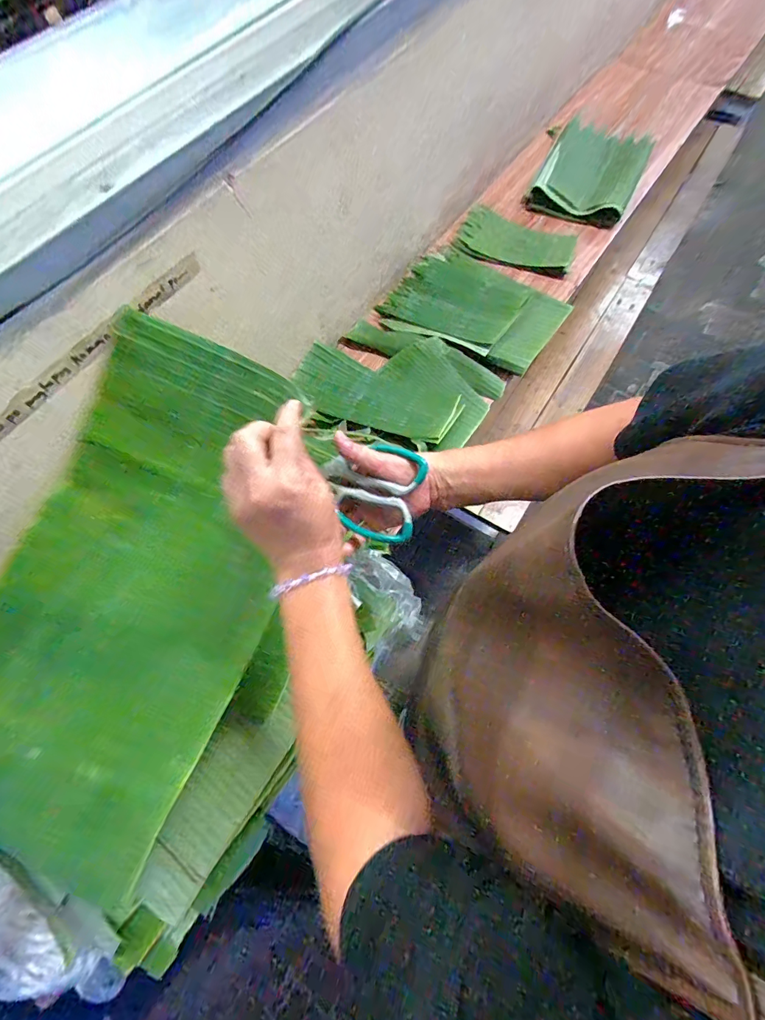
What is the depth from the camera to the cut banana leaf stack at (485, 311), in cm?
80.8
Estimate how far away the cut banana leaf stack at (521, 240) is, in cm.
86.8
